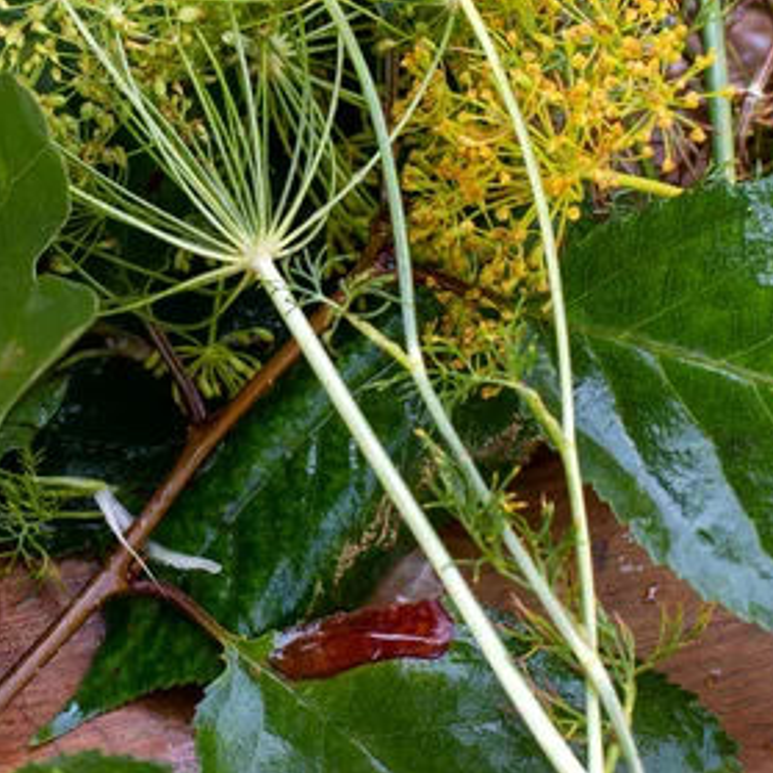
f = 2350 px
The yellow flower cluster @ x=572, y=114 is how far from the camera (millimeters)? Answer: 303 millimeters
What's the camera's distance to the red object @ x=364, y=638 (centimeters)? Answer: 32.3 centimeters
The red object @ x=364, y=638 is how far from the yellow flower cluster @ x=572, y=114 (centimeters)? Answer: 7.8 centimeters
